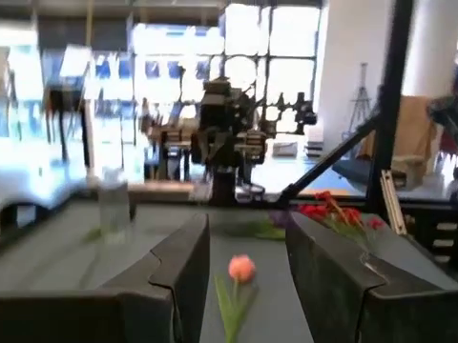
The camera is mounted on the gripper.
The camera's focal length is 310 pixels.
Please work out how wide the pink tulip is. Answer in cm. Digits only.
3.7
